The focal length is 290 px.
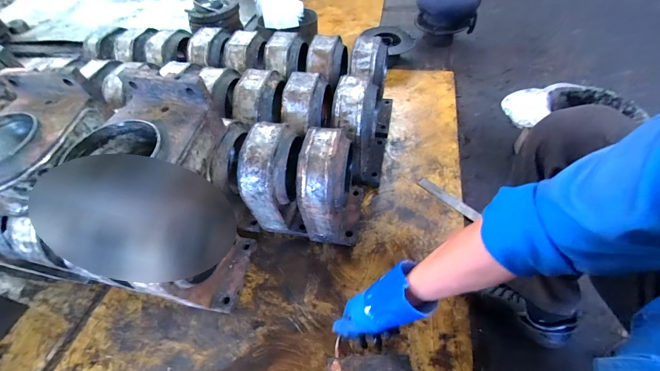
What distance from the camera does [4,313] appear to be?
74.6 cm

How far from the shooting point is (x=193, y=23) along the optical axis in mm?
1561

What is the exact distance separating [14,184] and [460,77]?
5.142 feet

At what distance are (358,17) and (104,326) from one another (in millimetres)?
2026

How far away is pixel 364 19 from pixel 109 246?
1911 mm

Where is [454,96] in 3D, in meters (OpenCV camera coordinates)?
(0.543, -0.388, 1.256)

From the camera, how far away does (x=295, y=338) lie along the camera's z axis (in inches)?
27.34

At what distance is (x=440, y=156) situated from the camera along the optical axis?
1.043m

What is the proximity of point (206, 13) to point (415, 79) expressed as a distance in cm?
113.8

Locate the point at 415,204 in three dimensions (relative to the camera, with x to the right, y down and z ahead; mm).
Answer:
(270, 61, 906)

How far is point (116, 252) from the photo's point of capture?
0.551m

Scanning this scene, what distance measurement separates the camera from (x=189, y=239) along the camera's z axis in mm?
638

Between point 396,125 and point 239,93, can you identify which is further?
point 396,125

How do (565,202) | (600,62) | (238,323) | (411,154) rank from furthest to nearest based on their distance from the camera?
(600,62), (411,154), (238,323), (565,202)

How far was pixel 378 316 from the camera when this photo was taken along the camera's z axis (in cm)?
49.2

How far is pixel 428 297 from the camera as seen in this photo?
464 mm

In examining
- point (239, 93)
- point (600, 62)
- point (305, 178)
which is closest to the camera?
point (305, 178)

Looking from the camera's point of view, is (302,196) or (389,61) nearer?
(302,196)

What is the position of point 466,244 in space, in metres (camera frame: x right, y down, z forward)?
(0.199, 0.087, 0.420)

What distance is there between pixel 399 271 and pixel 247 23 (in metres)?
1.914

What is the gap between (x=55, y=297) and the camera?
0.800 metres

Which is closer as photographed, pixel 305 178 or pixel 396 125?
pixel 305 178

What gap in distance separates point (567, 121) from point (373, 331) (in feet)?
1.491
